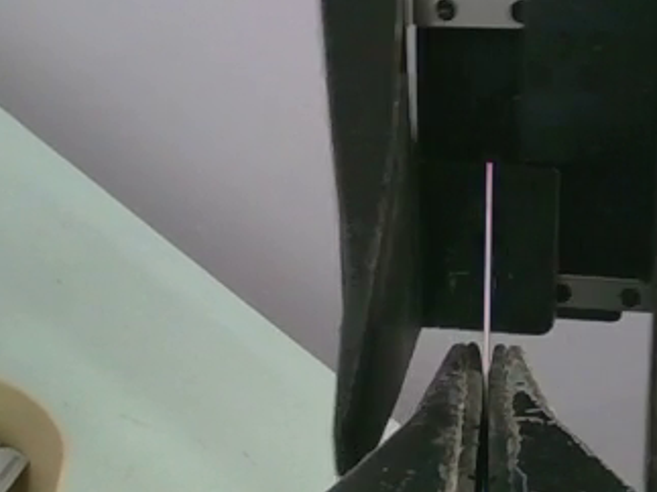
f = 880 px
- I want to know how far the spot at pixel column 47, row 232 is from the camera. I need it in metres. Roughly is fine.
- 0.64 m.
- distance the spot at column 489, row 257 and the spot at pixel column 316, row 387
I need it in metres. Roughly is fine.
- 0.46 m.
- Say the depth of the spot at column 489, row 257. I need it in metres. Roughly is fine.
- 0.24 m.
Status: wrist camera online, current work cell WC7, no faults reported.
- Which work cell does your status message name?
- WC7
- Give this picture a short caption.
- Close-up from a gripper's wrist camera
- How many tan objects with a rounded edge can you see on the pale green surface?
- One
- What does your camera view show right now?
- Worn dark gripper fingertips meet at a thin pinkish-white strip in front of dark hardware, with a pale green surface and part of a tan object to the left.
